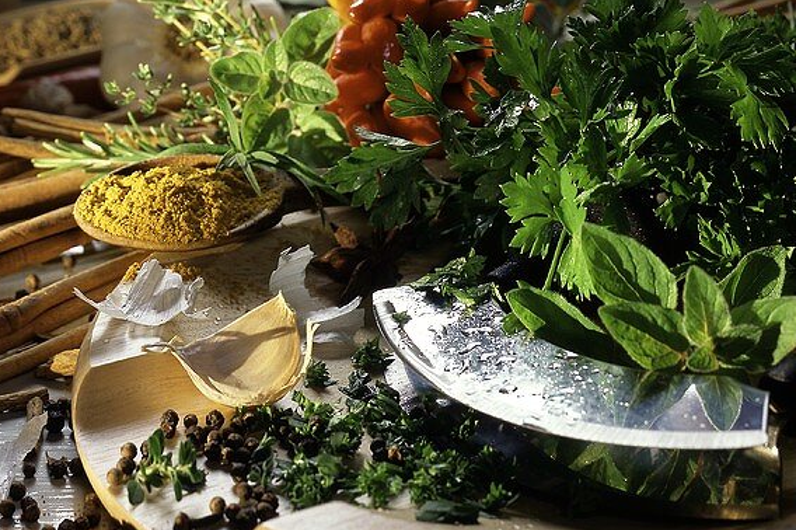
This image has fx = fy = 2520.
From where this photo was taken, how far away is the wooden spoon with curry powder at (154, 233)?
83.1 centimeters.

